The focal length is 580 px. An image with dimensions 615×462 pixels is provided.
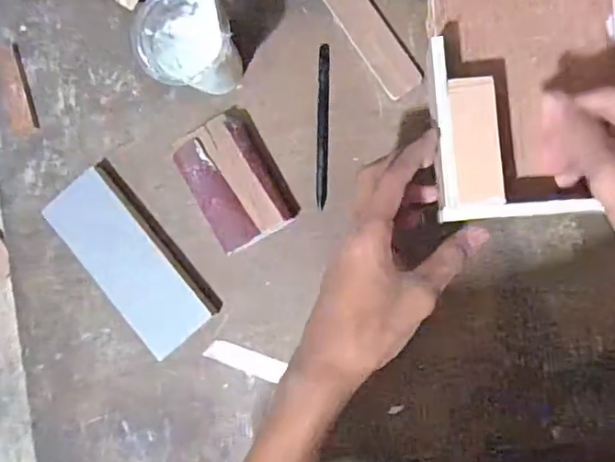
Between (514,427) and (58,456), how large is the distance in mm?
405

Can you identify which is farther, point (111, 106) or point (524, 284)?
point (111, 106)

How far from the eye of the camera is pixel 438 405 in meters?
0.49

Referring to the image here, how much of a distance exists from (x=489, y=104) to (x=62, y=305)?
1.330 feet

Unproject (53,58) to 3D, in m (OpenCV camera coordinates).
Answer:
(-0.231, -0.157, 0.532)

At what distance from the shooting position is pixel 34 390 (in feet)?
1.78

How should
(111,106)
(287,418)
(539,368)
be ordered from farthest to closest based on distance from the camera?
(111,106), (539,368), (287,418)

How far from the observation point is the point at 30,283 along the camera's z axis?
0.54 meters

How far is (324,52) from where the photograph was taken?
49.6 centimetres

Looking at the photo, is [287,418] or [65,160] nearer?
[287,418]

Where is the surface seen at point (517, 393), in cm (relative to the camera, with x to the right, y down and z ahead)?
(17.5, 13.5, 48.3)

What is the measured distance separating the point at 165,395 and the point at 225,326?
3.28 inches

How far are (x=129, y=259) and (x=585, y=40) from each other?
15.83 inches

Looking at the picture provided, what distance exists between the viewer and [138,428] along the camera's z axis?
530 mm

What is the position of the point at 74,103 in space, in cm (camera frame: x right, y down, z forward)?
(-21.2, -11.6, 53.2)

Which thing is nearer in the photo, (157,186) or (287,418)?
(287,418)

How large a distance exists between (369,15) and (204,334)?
0.31 meters

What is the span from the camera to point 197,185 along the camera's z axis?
1.616 ft

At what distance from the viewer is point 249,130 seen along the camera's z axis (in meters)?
0.50

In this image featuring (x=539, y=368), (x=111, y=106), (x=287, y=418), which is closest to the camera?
(x=287, y=418)

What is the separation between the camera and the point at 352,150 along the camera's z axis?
498 millimetres

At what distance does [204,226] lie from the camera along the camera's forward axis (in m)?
0.51

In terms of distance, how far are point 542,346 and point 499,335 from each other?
0.04 m
